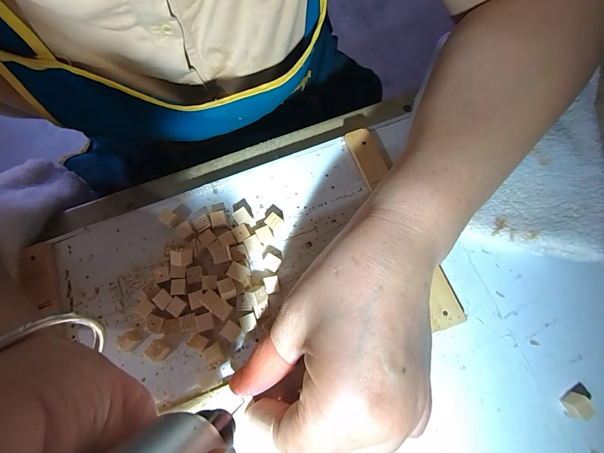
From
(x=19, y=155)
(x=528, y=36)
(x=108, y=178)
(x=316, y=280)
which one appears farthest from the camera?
(x=19, y=155)

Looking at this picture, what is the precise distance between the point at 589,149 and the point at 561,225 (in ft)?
0.231

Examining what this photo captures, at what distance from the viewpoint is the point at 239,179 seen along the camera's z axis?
23.2cm

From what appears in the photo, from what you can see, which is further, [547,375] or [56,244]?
[56,244]

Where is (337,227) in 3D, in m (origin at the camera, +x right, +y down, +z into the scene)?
(0.026, 0.001, 0.219)

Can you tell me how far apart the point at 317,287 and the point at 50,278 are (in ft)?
0.645

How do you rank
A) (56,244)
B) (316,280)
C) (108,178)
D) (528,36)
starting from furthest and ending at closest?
(108,178) → (56,244) → (528,36) → (316,280)

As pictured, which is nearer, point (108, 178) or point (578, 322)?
point (578, 322)

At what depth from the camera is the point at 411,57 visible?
3.630 feet

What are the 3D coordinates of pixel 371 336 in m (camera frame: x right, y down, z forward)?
(0.028, 0.045, 0.122)

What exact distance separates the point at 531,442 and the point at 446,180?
16.7cm

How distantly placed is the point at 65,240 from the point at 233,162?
0.139 meters

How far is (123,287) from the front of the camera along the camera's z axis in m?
0.212

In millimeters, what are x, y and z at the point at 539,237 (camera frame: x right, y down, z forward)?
(148, 7, 186)

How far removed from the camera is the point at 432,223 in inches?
5.71

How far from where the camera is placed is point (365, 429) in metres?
0.111

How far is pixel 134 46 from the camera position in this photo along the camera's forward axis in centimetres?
19.7

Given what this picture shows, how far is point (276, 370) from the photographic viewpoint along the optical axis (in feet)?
0.524

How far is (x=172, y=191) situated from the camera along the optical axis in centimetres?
25.0

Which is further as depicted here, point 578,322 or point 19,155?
point 19,155

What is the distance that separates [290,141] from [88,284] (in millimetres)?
189

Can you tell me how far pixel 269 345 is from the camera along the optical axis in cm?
16.1

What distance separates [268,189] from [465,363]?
0.584 ft
